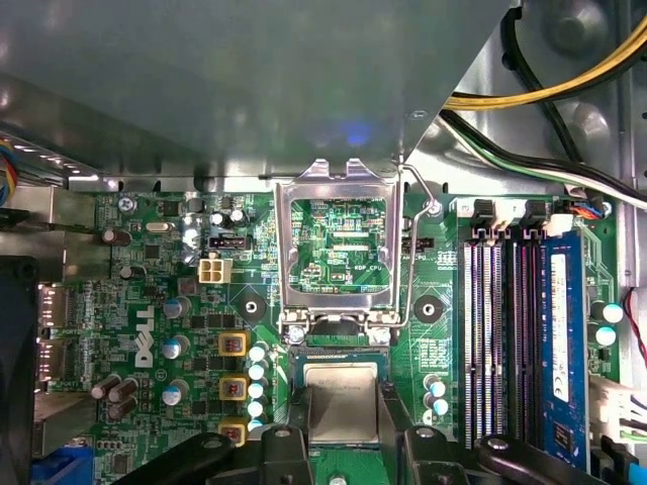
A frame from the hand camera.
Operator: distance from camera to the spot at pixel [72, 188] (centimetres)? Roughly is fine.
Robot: It's 18 cm away.
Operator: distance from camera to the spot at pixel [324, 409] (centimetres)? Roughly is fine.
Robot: It's 16 cm away.
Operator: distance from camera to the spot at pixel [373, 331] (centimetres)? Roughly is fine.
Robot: It's 17 cm away.
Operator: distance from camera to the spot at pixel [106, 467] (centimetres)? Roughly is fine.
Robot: It's 17 cm away.
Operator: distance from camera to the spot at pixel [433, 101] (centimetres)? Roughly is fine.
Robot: It's 10 cm away.
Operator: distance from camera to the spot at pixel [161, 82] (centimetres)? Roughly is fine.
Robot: It's 9 cm away.
